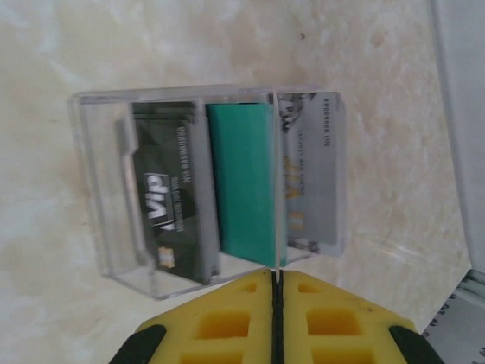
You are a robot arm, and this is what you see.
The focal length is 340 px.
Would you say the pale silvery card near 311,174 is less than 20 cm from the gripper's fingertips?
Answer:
Yes
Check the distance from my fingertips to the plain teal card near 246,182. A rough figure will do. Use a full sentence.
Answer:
The straight-line distance between the gripper tips and the plain teal card near 246,182 is 9 cm.
